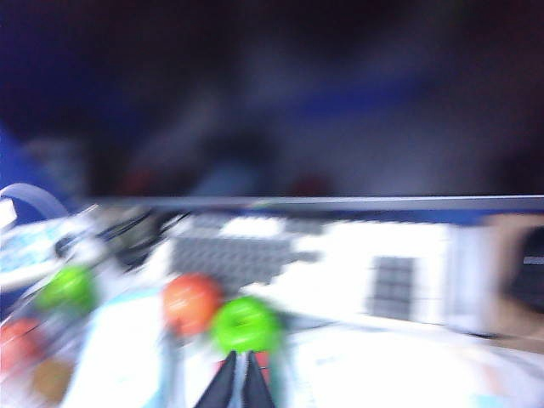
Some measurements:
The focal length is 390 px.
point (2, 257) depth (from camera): 61.4 cm
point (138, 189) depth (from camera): 48.2 cm
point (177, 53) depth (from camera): 30.9 cm
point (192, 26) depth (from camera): 28.7 cm
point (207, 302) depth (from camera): 47.3 cm
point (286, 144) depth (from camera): 34.5 cm
